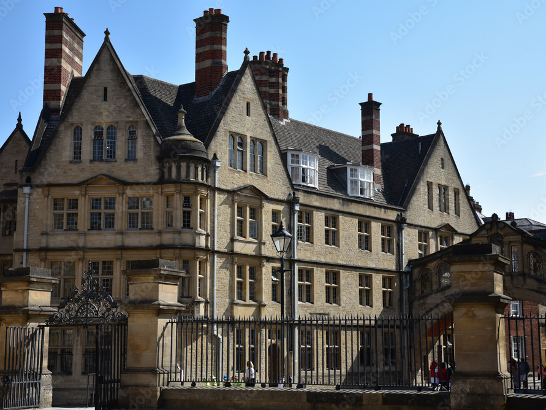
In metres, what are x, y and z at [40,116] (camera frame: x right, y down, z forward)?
(-10.00, -3.81, 32.72)

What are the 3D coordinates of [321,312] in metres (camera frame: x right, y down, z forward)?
(2.28, 5.02, 35.50)

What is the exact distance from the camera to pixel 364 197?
39.3 meters

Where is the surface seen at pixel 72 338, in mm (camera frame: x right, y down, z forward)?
(-7809, 5179, 29511)

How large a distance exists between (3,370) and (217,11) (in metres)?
21.0

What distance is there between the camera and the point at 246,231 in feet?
106

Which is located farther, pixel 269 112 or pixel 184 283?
pixel 269 112

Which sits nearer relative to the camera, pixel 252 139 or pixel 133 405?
pixel 133 405

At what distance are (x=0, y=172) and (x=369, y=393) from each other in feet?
83.6

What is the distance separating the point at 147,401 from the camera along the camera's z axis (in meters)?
15.8

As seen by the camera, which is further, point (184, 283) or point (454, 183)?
point (454, 183)

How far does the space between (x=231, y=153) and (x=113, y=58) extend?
247 inches

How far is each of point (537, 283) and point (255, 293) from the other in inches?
533

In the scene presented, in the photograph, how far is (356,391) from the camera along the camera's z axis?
46.6ft

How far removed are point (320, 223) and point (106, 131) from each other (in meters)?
11.1

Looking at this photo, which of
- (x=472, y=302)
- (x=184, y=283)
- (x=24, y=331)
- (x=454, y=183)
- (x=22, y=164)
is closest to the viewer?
(x=472, y=302)

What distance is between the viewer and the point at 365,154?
41.7 metres

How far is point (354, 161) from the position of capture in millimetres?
42998

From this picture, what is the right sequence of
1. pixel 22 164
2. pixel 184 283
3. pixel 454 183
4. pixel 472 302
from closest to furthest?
pixel 472 302 < pixel 184 283 < pixel 22 164 < pixel 454 183

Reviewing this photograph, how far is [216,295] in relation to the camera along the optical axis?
30.4 meters

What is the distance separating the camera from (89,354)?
28.8 meters

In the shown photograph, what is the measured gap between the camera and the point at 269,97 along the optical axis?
39.4 m

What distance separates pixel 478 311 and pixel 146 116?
2003 cm
